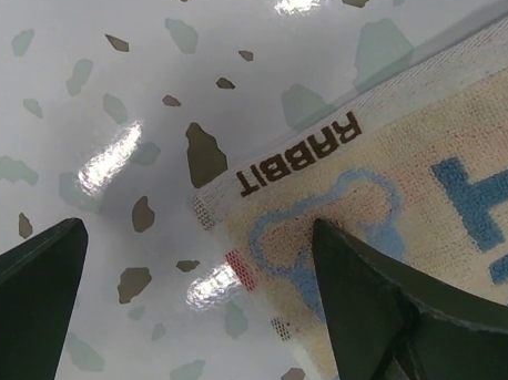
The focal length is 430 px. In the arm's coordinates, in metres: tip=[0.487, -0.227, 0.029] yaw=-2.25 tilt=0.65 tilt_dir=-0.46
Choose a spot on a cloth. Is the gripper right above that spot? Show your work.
Cloth: pixel (442, 167)
Going straight down, the gripper lands at: (202, 216)
Error right in the picture ~ 0.081 m
Error up in the picture ~ 0.022 m
Picture right, in the arm's axes = (cos(yaw), sin(yaw)) = (cos(-2.25), sin(-2.25)) = (-0.628, -0.778)
Picture up, in the arm's axes = (-sin(yaw), cos(yaw)) = (0.778, -0.628)
Move = error right * picture right + error up * picture up = 0.081 * (-0.628, -0.778) + 0.022 * (0.778, -0.628) = (-0.034, -0.077) m
Target = tip + move = (0.487, -0.227) + (-0.034, -0.077) = (0.453, -0.304) m
Length of the move = sqrt((-0.034)**2 + (-0.077)**2) = 0.084 m
Lined up (within 0.02 m)? 0.084 >= 0.02, so no
